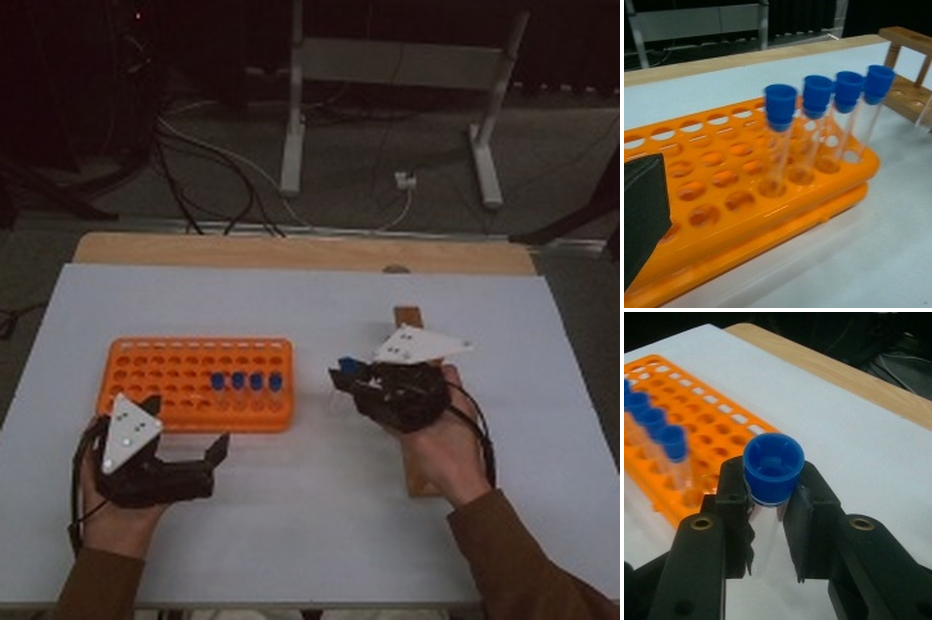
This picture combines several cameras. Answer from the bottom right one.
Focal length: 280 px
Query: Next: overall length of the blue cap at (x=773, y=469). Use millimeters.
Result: 23 mm
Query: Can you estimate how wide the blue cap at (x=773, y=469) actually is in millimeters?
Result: 16 mm
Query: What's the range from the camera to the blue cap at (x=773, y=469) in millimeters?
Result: 89 mm
